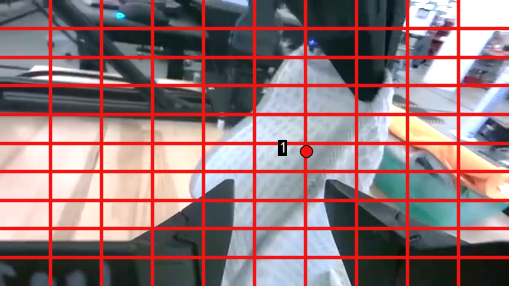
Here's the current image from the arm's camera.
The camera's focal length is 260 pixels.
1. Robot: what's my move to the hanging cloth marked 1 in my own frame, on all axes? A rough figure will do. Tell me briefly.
About 15 mm to the right, 6 mm up and 26 mm forward.
